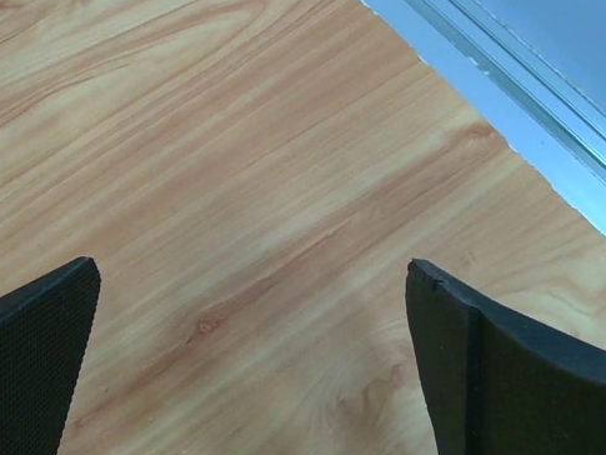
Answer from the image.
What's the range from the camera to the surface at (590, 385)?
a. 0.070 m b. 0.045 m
a
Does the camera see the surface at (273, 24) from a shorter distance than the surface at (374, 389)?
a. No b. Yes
a
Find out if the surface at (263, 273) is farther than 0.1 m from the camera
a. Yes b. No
a
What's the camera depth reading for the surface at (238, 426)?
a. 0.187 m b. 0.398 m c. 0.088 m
a
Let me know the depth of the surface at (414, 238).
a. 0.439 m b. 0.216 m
b
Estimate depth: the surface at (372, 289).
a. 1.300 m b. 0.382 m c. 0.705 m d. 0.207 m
d
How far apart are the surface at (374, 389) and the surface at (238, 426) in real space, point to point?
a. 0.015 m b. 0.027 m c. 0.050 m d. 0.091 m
c
